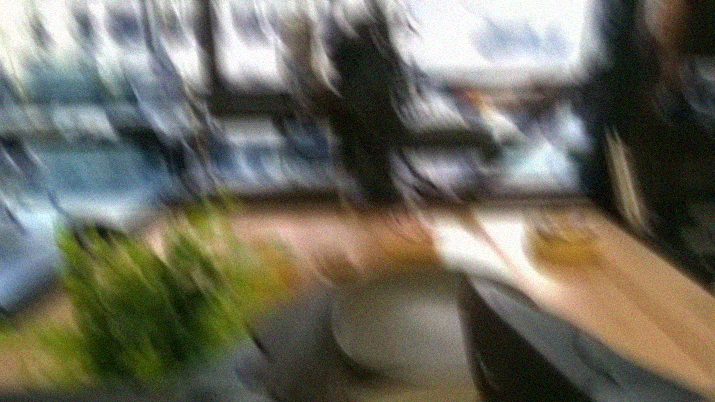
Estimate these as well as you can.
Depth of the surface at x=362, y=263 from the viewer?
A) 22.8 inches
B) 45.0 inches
A
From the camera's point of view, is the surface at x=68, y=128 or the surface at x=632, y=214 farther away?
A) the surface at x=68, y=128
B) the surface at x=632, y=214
A
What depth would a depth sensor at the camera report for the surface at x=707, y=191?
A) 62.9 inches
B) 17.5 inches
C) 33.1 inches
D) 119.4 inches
C
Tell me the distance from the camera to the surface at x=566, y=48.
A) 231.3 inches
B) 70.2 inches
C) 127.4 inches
C
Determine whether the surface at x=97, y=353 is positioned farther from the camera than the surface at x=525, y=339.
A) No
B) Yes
B
